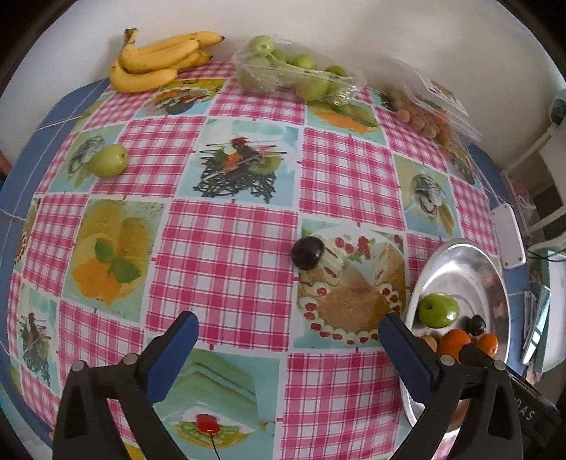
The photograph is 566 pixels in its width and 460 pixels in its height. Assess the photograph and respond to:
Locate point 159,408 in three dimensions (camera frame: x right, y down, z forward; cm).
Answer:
(-10.9, 13.6, 12.3)

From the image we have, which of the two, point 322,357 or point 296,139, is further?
point 296,139

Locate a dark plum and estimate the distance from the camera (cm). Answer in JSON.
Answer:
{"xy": [307, 253], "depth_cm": 16.5}

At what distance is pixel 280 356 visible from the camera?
0.520 ft

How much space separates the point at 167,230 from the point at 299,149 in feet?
0.534

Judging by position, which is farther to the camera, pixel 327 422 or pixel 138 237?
pixel 138 237

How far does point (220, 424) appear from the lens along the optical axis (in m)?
0.129

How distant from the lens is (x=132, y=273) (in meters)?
0.157

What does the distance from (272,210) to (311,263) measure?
6.3cm

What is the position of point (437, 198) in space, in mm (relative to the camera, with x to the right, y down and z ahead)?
(208, -70, 244)

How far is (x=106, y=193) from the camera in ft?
0.572

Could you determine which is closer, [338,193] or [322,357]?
[322,357]

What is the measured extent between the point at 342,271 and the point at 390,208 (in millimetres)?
99

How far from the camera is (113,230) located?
0.165 metres

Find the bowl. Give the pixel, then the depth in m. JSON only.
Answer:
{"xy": [463, 262], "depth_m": 0.205}

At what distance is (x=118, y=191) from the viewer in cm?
17.8

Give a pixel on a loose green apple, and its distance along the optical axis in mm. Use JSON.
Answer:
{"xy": [110, 160], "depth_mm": 158}

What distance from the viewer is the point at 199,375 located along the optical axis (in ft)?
0.466

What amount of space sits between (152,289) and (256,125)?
0.687 feet

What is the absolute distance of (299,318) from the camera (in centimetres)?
17.1
